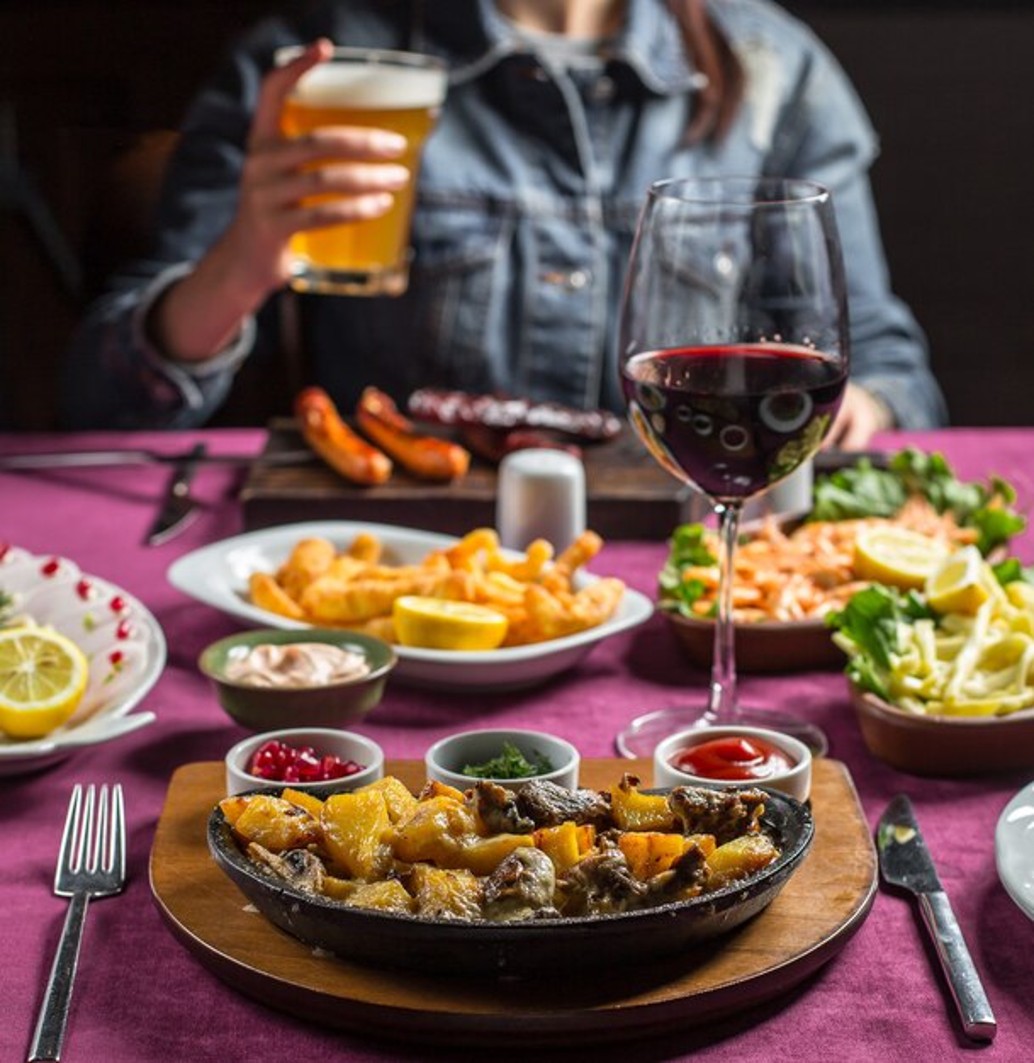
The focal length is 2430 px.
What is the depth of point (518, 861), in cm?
90.0
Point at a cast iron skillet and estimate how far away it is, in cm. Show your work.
Position in the image: (520, 938)
Edges: (275, 922), (769, 902)
Span in the image = sqrt((769 - 275)^2 + (922 - 902)^2) = 494 px
Actual span: about 18.2 cm
Depth = focal length * actual span / span in the image = 2430 * 18.2 / 494 = 89.5 cm
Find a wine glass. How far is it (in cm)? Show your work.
Position in the image: (734, 371)
Edges: (713, 722), (744, 177)
Span in the image = sqrt((744 - 713)^2 + (722 - 177)^2) = 546 px
Actual span: about 24.5 cm
Depth = focal length * actual span / span in the image = 2430 * 24.5 / 546 = 109.0 cm
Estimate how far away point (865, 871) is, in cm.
97.3
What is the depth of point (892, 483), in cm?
142.6
